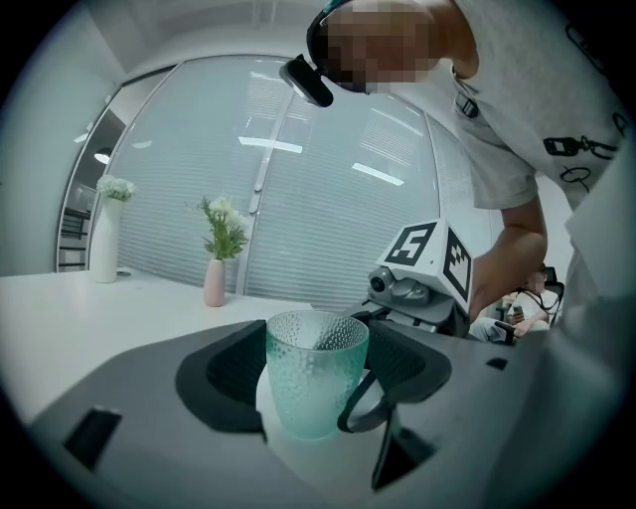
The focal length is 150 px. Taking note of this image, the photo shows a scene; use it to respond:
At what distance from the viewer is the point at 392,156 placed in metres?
0.75

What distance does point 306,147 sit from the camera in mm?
626

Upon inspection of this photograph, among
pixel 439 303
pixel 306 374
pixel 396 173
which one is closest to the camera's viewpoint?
pixel 306 374

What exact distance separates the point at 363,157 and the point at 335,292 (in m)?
0.71

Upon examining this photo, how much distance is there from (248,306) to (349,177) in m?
0.69

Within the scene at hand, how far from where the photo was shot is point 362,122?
2.298ft

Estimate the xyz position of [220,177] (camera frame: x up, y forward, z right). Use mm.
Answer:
(326, 536, -423)

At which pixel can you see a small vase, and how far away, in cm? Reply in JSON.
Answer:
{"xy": [215, 282], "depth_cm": 34.8}

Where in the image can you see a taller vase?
[104,243]

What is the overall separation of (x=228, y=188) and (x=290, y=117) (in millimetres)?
484

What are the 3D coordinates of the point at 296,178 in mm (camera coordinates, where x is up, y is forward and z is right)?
(331, 618, -97)

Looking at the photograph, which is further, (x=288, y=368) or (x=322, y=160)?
(x=322, y=160)

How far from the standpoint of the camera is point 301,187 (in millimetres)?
624

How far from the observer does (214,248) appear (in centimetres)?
36.8

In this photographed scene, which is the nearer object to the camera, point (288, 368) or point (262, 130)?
point (288, 368)

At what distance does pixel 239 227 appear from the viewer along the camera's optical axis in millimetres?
418

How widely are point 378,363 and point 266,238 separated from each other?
0.59 meters

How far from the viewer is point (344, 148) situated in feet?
2.21

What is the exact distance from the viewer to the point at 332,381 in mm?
69
